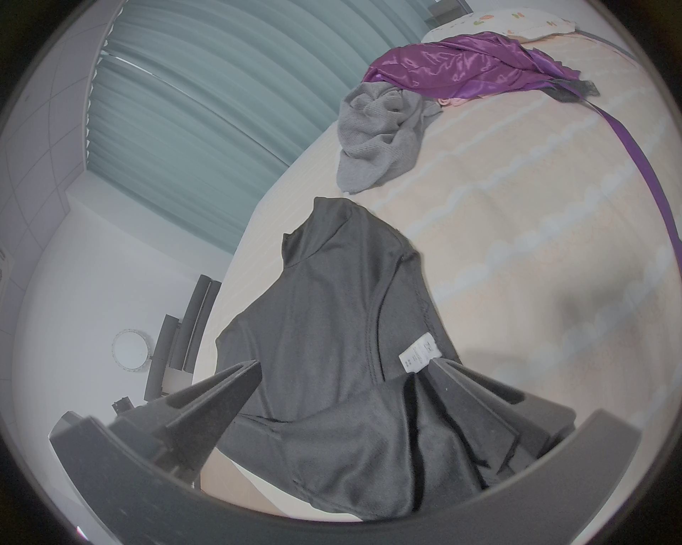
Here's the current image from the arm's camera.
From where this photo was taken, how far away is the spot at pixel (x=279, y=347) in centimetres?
26.6
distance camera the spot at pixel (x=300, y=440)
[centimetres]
14.6
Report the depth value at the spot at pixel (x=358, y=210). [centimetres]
24.4
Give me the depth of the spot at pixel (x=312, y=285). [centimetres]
26.8
